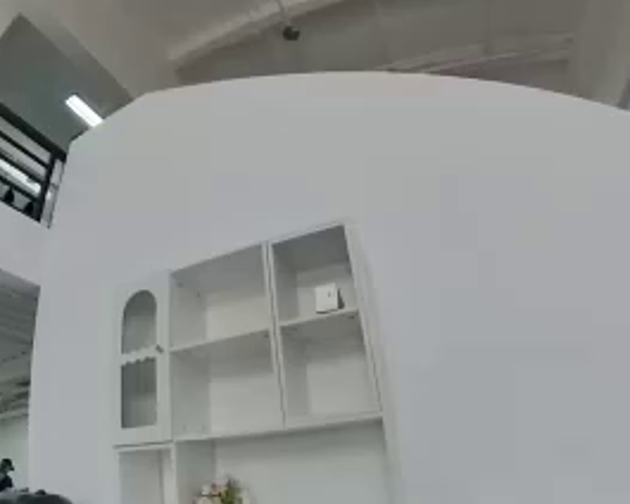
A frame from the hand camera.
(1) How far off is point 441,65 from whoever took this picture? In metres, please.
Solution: 4.632 metres
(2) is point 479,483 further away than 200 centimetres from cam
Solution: no
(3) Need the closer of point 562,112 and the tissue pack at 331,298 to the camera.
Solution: the tissue pack at 331,298
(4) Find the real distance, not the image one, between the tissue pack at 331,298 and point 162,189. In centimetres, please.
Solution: 131.2 centimetres
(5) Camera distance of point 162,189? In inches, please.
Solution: 75.8 inches
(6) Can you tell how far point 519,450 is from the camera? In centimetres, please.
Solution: 91.9 centimetres
